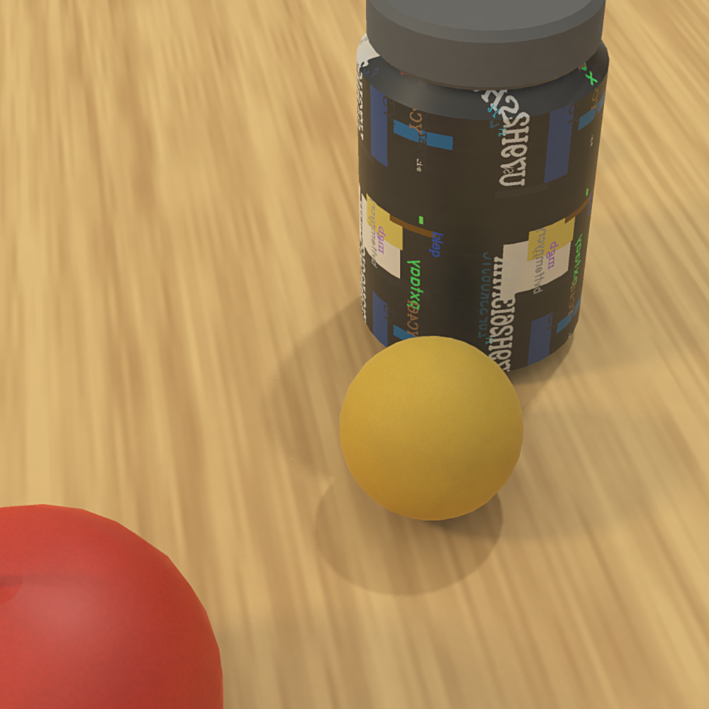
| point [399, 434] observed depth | 298 mm |
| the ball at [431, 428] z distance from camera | 297 mm |
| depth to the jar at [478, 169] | 314 mm |
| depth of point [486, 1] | 306 mm |
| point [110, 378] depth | 367 mm |
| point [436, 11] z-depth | 303 mm |
